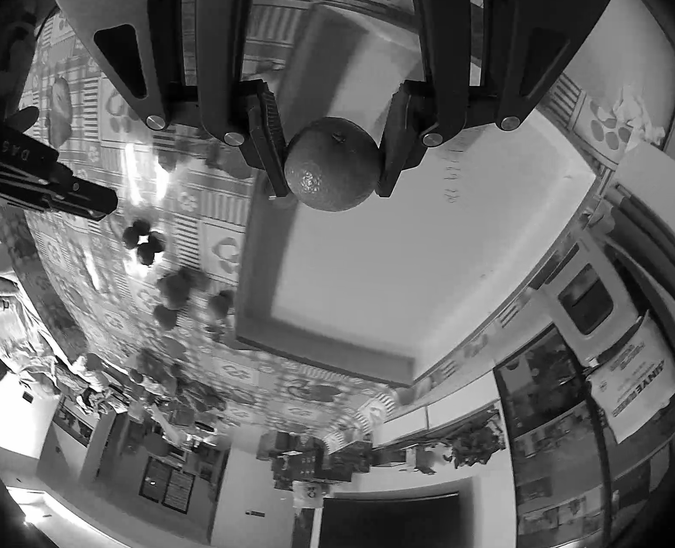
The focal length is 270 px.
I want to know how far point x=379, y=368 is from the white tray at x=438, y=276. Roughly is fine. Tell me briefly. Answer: Best guess: 5 in.
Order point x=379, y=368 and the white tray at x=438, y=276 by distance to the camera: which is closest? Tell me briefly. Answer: the white tray at x=438, y=276
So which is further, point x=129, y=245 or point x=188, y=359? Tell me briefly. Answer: Looks like point x=188, y=359.
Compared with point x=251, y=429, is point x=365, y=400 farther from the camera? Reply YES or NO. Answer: NO.
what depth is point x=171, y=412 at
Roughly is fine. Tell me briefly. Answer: 33 in from the camera.
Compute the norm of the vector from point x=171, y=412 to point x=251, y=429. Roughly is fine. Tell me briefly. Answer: Around 84 in, point to point.
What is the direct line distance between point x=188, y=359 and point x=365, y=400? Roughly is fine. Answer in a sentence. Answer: My estimate is 12 in.
